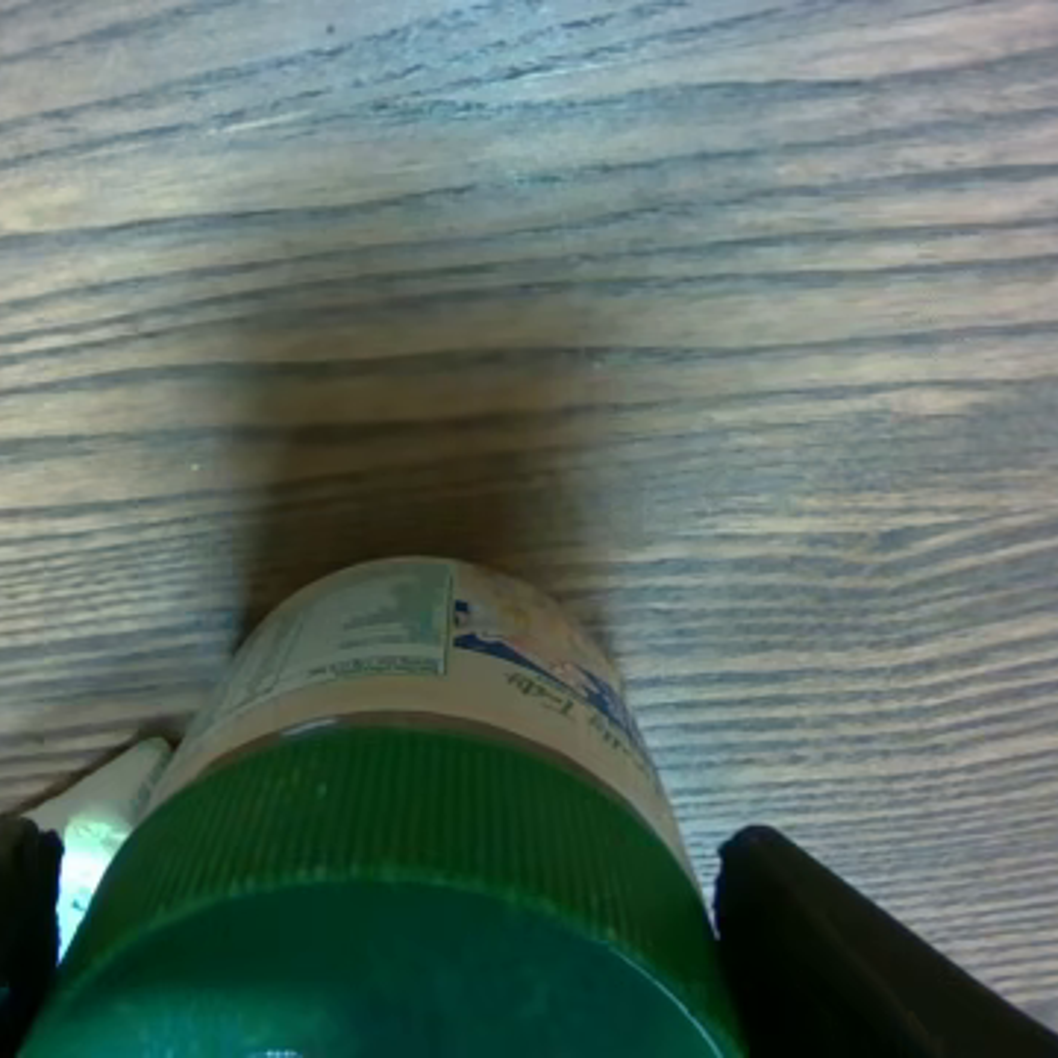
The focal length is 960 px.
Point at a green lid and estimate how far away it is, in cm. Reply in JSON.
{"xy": [392, 894], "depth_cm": 7.0}
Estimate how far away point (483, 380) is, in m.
0.144
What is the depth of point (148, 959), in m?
0.070
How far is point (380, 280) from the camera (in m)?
0.141
